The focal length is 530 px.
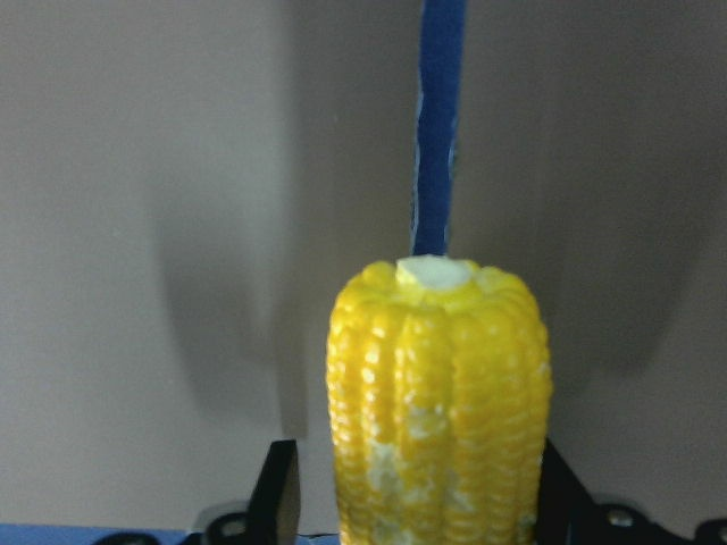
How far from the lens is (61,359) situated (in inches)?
6.05

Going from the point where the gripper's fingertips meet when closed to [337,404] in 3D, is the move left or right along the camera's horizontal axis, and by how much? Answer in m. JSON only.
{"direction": "left", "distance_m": 0.019}

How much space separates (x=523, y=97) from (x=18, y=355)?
15.7 centimetres

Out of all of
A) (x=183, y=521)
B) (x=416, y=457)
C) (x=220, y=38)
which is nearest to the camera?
(x=416, y=457)

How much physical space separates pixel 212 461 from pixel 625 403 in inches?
4.98

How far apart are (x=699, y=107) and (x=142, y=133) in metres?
0.137

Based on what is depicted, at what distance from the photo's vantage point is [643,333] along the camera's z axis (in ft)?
0.485

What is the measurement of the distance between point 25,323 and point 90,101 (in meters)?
0.067

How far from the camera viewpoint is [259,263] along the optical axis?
143 mm

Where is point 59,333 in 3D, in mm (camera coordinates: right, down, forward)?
(-88, 17, 151)

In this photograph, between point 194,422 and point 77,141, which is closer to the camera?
point 77,141

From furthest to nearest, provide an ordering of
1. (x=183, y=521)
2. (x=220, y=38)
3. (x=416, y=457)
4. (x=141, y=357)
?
(x=183, y=521)
(x=141, y=357)
(x=220, y=38)
(x=416, y=457)

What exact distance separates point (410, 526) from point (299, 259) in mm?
71

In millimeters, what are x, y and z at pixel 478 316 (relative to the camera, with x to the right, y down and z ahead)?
(22, 8, 102)

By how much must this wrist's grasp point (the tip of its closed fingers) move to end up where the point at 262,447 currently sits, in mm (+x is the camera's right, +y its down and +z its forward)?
(-44, -4, 3)

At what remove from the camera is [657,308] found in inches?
5.72

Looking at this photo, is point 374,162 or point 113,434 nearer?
point 374,162

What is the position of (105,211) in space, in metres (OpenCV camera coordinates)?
(-0.069, -0.017, 0.139)

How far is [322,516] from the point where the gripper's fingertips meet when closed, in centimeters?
3.6

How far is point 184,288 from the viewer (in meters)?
0.146

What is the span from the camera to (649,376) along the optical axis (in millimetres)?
152

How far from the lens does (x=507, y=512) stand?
111mm

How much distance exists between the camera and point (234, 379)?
0.155 m

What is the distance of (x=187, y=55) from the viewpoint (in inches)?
4.95

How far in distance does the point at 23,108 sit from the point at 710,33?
167mm

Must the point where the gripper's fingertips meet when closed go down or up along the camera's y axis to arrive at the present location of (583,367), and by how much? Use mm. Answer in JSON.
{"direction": "up", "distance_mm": 31}
